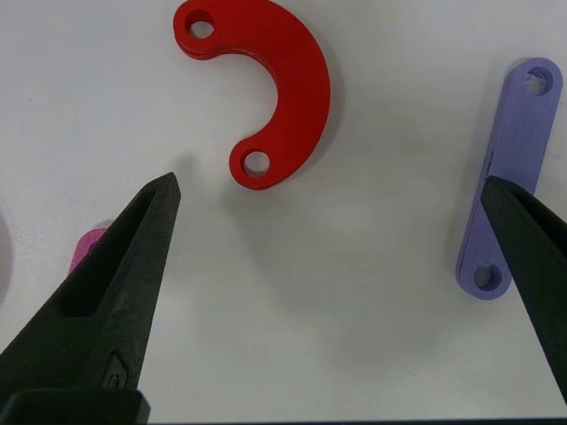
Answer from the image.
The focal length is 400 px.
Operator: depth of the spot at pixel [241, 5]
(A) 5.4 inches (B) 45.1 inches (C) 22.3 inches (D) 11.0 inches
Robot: (A)
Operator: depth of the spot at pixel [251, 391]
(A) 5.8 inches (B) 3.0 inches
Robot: (A)
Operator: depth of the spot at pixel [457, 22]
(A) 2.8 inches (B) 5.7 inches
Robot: (B)
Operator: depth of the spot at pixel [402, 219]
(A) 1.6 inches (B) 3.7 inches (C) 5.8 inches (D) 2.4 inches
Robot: (C)
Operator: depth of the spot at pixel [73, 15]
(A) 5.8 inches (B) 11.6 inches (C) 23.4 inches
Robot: (A)
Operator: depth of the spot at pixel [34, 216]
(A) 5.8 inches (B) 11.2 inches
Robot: (A)
